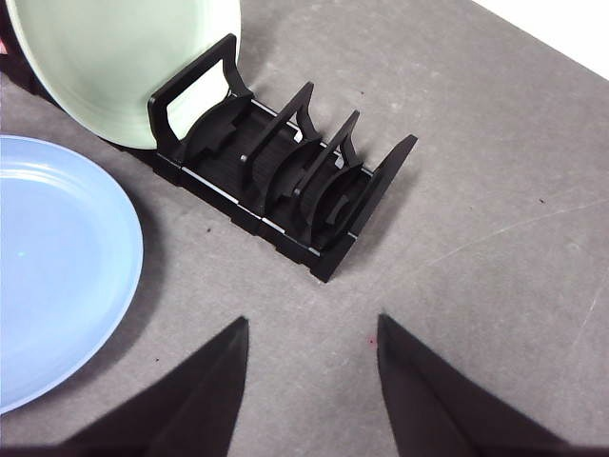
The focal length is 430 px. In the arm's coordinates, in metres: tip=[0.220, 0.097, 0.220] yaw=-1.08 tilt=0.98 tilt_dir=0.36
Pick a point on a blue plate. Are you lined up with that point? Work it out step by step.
Blue plate: pixel (57, 277)
Going straight down, the gripper lands at: (253, 436)
Offset right in the picture ≈ -0.142 m
Offset up in the picture ≈ 0.092 m
Picture right, in the arm's axes = (cos(yaw), sin(yaw)) = (cos(-1.08), sin(-1.08)) = (0.471, -0.882)
Picture up, in the arm's axes = (-sin(yaw), cos(yaw)) = (0.882, 0.471)
Move = offset right · picture right + offset up · picture up = -0.142 · (0.471, -0.882) + 0.092 · (0.882, 0.471) = (0.014, 0.169) m
Target = tip + move = (0.220, 0.097) + (0.014, 0.169) = (0.234, 0.266) m
Distance to move = √(0.014² + 0.169²) = 0.170 m
Lined up (within 0.02 m)? 0.170 ≥ 0.02, so no
